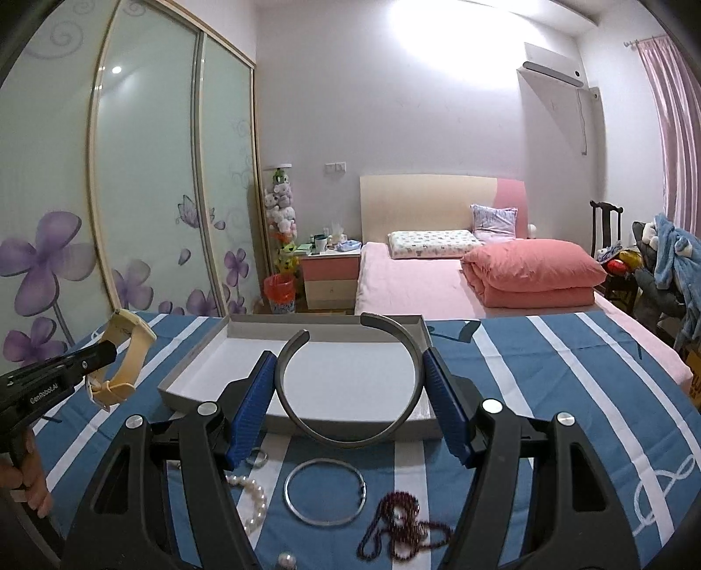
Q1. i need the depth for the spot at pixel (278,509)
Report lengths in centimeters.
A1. 16.0 cm

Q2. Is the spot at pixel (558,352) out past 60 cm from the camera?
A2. no

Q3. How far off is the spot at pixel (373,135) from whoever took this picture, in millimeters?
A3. 1994 mm

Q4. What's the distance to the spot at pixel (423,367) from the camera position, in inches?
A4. 4.3 in

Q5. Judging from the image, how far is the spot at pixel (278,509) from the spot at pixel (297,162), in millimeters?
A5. 2347 mm

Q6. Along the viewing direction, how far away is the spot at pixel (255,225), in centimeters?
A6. 217.8 cm

